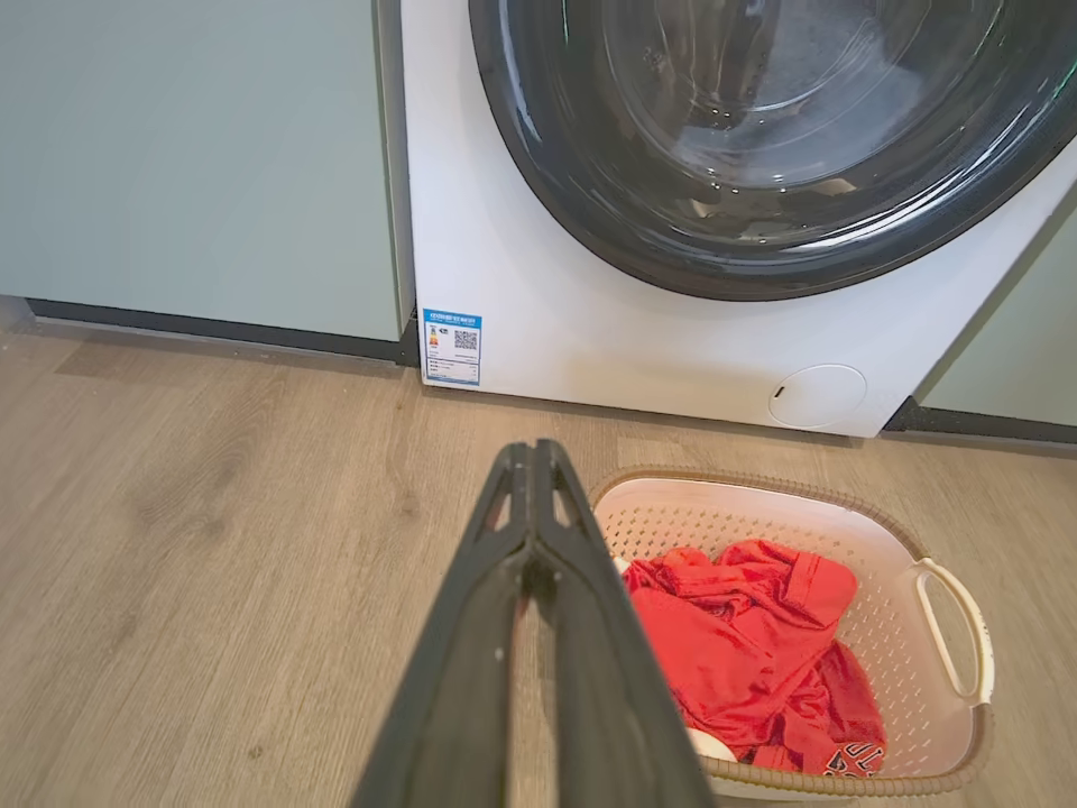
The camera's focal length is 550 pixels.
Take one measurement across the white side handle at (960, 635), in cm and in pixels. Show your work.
True size ≈ 10.1 cm
Edge pixels: (933, 561), (986, 702)
Apparent size = √((986 - 933)² + (702 - 561)²) = 151 px
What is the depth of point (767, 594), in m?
0.496
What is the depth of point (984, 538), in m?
0.666
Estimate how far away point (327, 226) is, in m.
0.562
